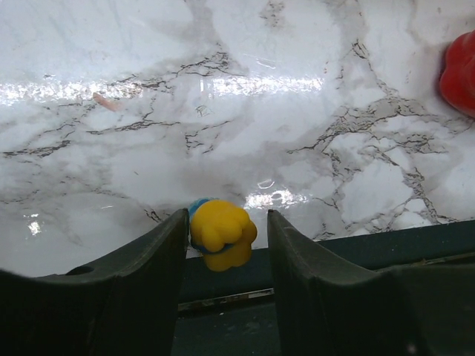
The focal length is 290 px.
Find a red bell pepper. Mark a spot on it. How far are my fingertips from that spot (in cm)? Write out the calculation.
Where the fingertips would meet: pixel (226, 218), depth ≈ 14.9 cm
Red bell pepper: pixel (457, 79), depth ≈ 17.9 cm
Forward = object depth - fingertip depth = 17.9 - 14.9 = 3.0 cm
Right of the fingertips ≈ 14.2 cm
Down from the fingertips ≈ -8.2 cm
Distance = √(forward² + right² + down²) = √(3.0² + 14.2² + (-8.2)²) = 16.7 cm
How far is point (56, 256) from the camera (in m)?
0.16
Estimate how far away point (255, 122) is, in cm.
17.3
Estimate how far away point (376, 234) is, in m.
0.21
